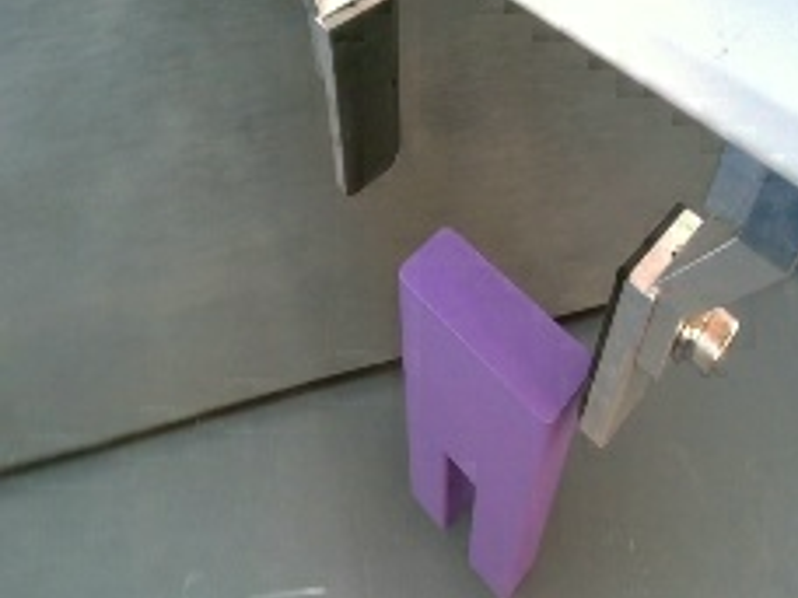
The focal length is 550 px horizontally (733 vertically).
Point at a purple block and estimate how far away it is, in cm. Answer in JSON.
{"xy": [491, 386], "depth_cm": 14.1}
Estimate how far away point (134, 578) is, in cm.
21.4
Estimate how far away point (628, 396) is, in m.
0.128
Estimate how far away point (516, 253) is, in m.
0.256
